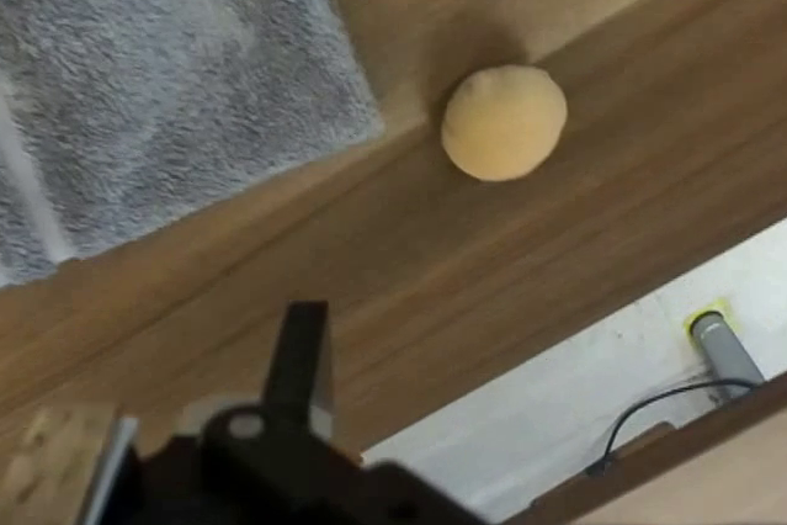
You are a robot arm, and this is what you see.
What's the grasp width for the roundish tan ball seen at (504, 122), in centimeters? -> approximately 5.0 cm
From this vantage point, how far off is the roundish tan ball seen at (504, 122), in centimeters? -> approximately 35.6 cm
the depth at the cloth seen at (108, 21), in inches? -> approximately 12.0 in
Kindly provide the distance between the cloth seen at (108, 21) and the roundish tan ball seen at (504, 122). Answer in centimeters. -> approximately 15.0 cm
